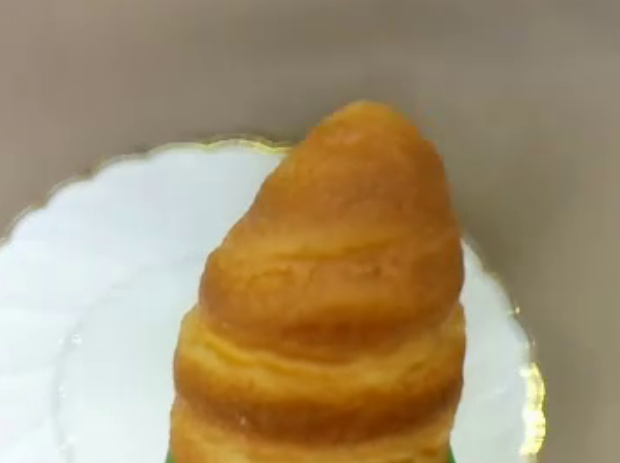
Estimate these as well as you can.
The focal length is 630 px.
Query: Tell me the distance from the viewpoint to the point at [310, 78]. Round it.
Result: 8 inches
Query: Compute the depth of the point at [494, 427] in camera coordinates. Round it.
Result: 8 inches
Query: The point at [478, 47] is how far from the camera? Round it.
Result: 7 inches
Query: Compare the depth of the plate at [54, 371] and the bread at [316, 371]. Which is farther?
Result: The plate
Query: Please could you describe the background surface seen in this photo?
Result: It is a plain, smooth-looking surface in a brownish-grey colour.
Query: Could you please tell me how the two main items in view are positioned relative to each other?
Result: The spiral-shaped pastry is over the white plate, covering part of it.
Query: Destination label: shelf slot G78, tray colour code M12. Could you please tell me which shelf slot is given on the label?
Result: Shelf slot G78.
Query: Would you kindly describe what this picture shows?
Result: The picture shows a golden-brown, spiral-shaped pastry above a white plate with a scalloped, gold-trimmed rim, against a plain brownish-grey surface.
